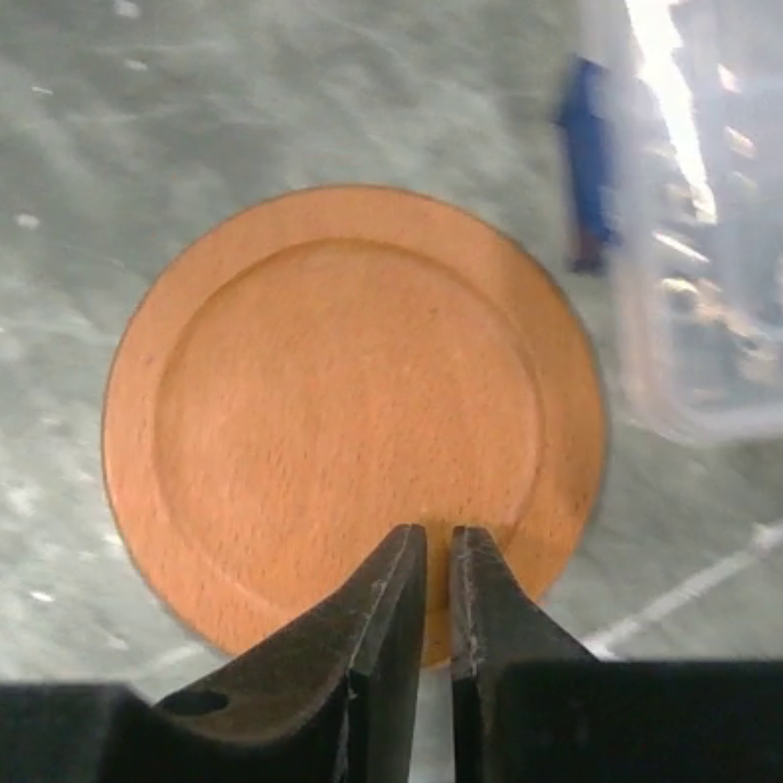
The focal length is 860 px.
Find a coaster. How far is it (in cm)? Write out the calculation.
Location: (354, 392)
Opposite edges: (106, 410), (603, 435)
Size in pixels = √((603 − 106)² + (435 − 410)²) = 498 px
Actual size ≈ 9.0 cm
Distance = focal length × actual size ÷ size in pixels = 860 × 9.0 ÷ 498 = 15.5 cm
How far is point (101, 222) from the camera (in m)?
0.161
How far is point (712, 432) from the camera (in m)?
0.121
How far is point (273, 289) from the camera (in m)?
0.157
